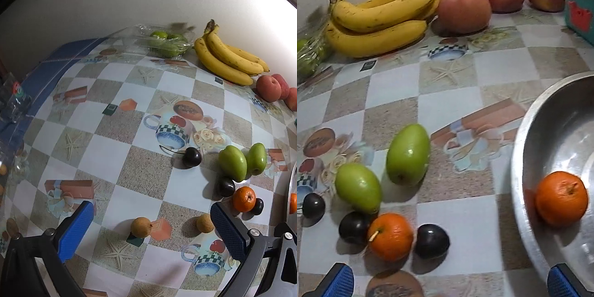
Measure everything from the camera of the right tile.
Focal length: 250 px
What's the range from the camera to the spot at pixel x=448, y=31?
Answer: 338 millimetres
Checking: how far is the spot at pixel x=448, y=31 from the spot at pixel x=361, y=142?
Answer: 206 millimetres
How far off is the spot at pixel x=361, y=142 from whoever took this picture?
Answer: 259 millimetres
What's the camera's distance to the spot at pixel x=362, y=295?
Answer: 172 millimetres
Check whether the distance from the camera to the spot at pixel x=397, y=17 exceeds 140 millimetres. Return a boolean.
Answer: true
